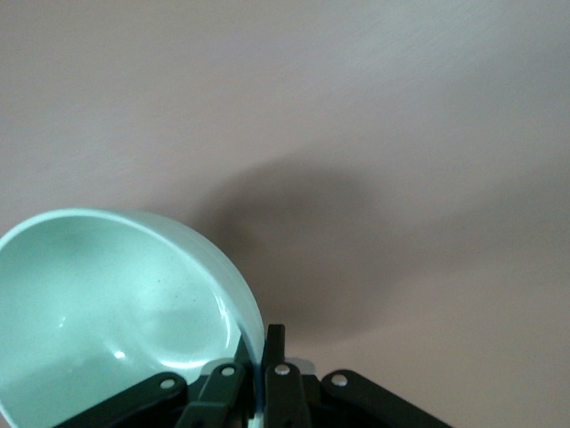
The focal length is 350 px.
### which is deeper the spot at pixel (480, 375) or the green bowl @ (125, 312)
spot at pixel (480, 375)

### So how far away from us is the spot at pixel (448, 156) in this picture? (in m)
0.209

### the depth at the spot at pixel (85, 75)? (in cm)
21.5

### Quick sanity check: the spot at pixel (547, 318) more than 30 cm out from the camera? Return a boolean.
False

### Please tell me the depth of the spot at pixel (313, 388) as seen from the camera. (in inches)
4.5

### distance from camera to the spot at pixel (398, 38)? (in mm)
195

